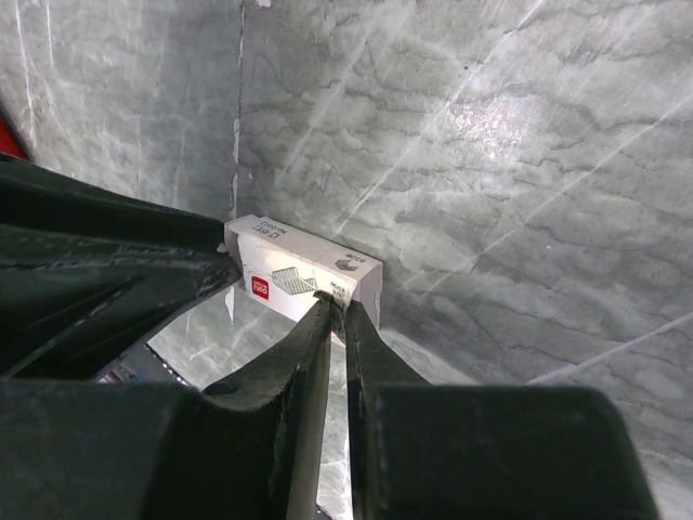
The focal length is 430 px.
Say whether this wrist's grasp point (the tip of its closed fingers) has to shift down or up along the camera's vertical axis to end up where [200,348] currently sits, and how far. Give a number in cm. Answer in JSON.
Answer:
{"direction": "down", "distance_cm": 3.8}

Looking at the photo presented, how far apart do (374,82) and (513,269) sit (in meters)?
0.064

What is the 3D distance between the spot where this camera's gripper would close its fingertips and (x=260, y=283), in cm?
3.6

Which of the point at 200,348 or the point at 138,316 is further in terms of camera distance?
the point at 200,348

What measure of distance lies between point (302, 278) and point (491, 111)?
0.262 ft

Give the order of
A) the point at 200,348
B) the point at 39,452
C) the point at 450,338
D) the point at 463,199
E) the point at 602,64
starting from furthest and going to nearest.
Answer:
the point at 200,348, the point at 450,338, the point at 463,199, the point at 602,64, the point at 39,452

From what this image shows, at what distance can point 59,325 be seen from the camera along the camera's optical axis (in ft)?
0.451

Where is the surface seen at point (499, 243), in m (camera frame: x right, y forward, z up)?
(0.039, 0.115, 0.004)

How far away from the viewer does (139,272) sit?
146 millimetres

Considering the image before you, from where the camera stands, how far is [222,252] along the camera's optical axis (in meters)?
0.167

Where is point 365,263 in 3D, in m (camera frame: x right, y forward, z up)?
(0.004, 0.139, -0.002)

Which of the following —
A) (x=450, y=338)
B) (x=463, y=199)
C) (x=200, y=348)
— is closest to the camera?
(x=463, y=199)

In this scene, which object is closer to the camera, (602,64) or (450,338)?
(602,64)

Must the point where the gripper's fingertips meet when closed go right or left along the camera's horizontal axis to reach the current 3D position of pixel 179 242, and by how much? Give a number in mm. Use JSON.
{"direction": "left", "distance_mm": 61}

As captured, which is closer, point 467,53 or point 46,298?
point 467,53

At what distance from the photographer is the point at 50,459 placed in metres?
0.031

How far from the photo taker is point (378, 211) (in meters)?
0.135

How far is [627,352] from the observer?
4.20 inches

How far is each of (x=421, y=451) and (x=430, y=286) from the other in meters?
0.102

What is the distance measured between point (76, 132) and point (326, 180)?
0.184 m

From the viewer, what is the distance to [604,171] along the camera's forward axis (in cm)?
9.3

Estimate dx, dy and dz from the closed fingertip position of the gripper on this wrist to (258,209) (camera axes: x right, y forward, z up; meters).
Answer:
(-0.033, 0.022, 0.038)

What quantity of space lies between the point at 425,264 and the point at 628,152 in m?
0.062

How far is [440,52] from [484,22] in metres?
0.012

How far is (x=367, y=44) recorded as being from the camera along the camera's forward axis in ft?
0.371

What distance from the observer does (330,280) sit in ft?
0.450

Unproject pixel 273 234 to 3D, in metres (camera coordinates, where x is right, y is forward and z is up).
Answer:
(-0.030, 0.156, 0.008)
